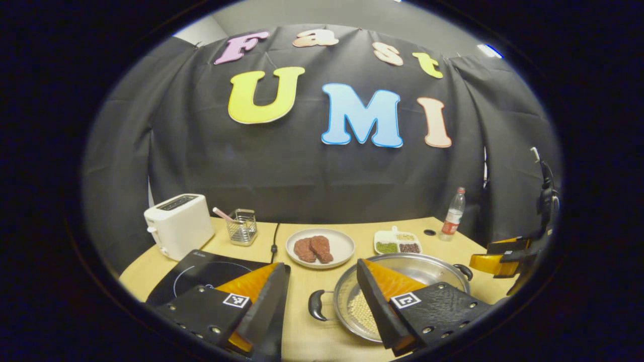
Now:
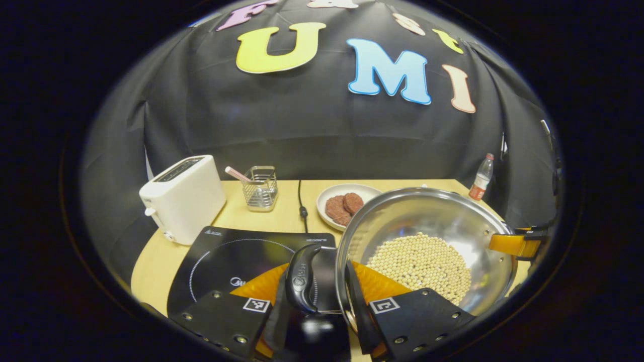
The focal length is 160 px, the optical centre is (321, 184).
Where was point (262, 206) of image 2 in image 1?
[242, 242]
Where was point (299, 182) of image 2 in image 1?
[277, 225]
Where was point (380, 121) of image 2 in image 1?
[350, 169]
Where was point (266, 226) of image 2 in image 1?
[243, 256]
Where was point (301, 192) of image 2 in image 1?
[277, 233]
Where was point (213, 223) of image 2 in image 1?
[201, 248]
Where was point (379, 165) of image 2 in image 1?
[352, 210]
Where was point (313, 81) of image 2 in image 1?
[292, 131]
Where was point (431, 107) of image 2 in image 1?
[403, 149]
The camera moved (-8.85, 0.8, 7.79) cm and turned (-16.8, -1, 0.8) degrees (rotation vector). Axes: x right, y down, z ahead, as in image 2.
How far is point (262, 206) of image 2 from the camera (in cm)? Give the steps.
In image 1: (242, 242)
Lens distortion: too large to triangulate
Depth by eye ≈ 42.0 cm
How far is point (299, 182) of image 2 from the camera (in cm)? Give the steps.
In image 1: (277, 225)
Lens distortion: too large to triangulate
Depth by eye ≈ 59.8 cm
